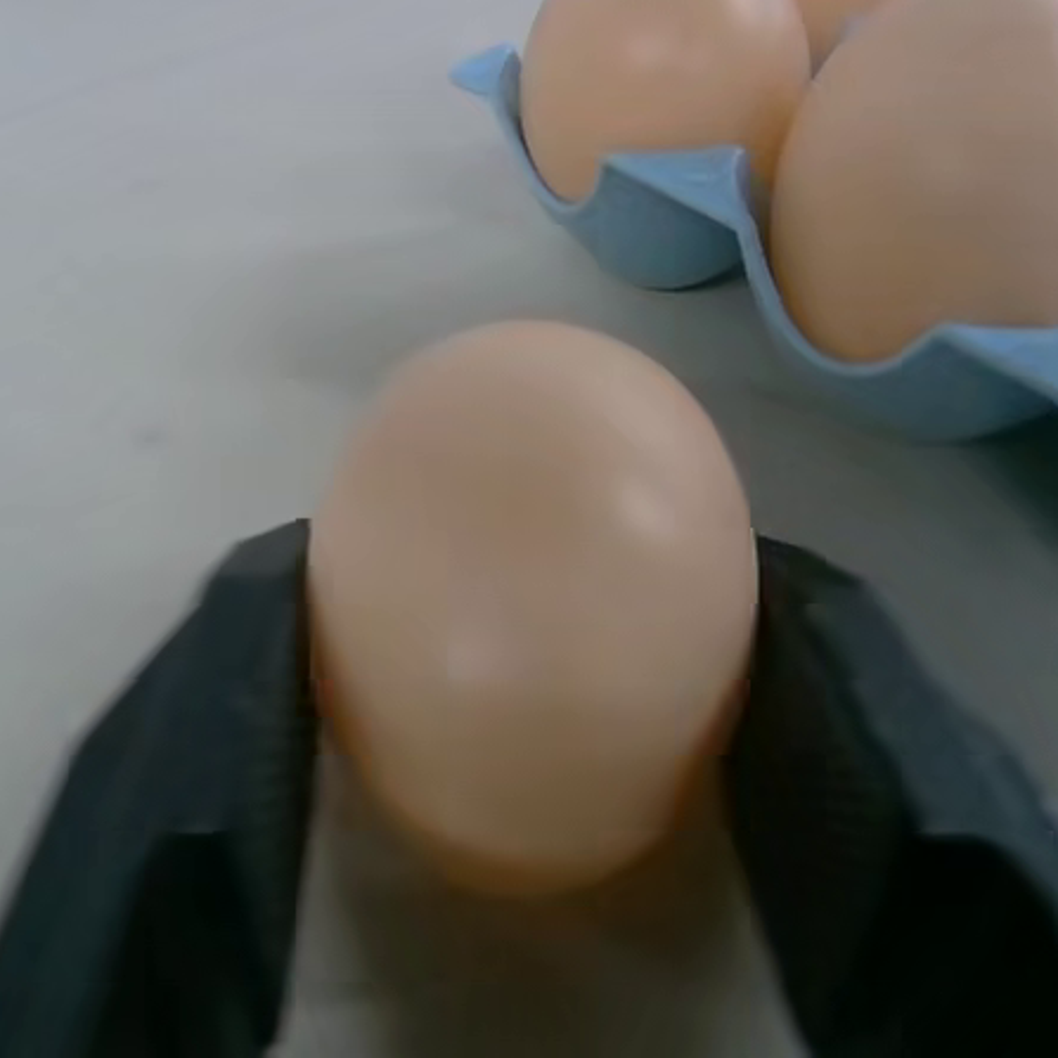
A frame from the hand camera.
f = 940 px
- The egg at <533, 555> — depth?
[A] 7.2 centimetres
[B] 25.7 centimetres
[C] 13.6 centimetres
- [A] 7.2 centimetres
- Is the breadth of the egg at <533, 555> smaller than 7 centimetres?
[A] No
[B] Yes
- [B] Yes
